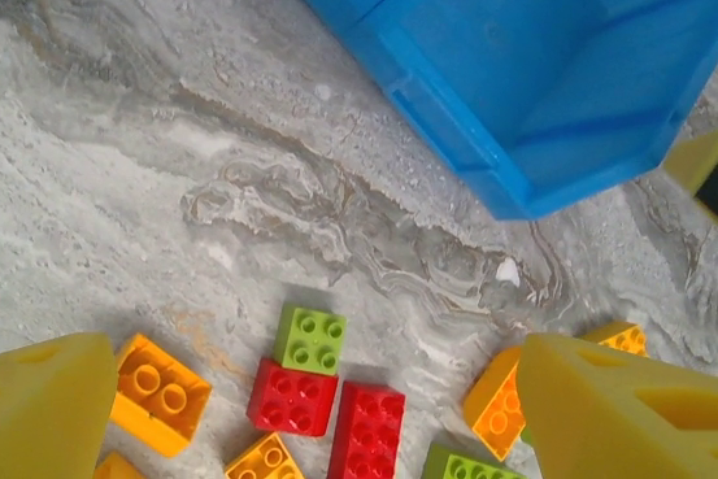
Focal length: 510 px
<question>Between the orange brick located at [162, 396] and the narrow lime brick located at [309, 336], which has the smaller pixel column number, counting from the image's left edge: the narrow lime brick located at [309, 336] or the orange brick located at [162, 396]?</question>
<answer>the orange brick</answer>
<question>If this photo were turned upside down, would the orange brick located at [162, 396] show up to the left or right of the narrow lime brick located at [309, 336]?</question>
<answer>right</answer>
